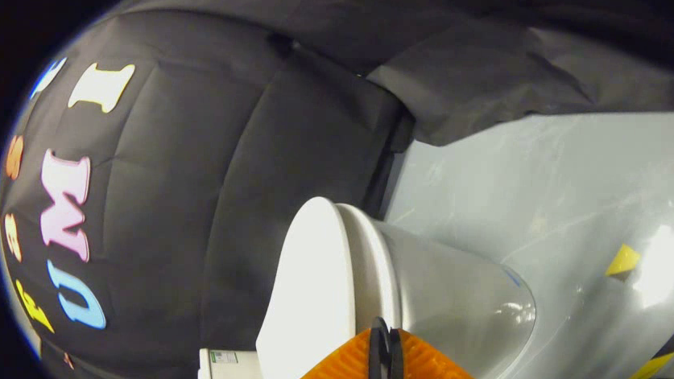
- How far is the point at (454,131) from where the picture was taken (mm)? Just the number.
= 711
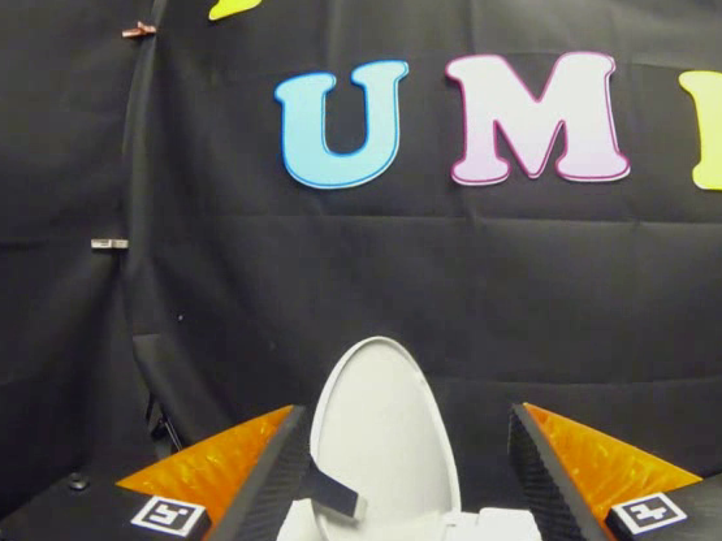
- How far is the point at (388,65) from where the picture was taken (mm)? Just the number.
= 807
